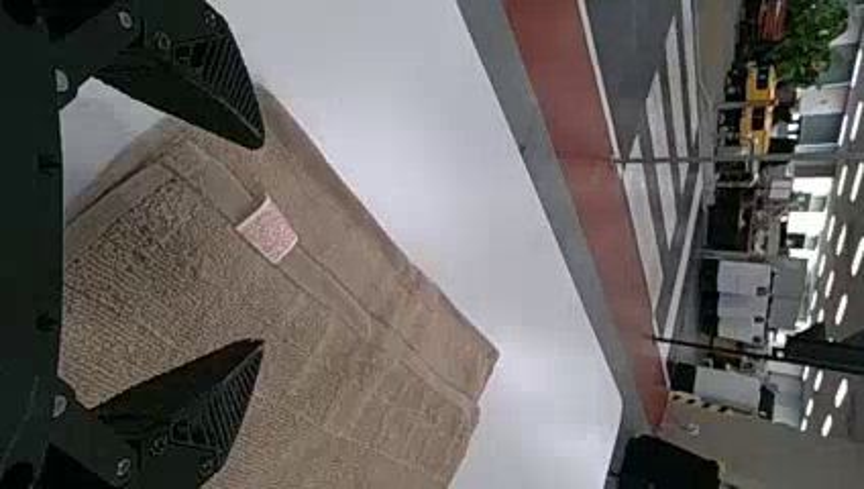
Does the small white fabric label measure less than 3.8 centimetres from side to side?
Yes
